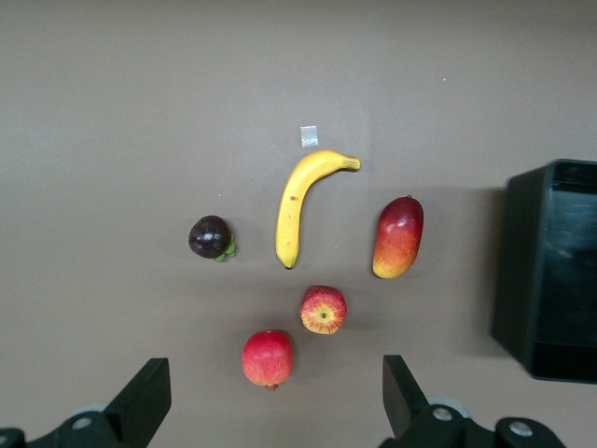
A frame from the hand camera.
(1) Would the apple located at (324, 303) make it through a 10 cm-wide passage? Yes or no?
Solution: Yes
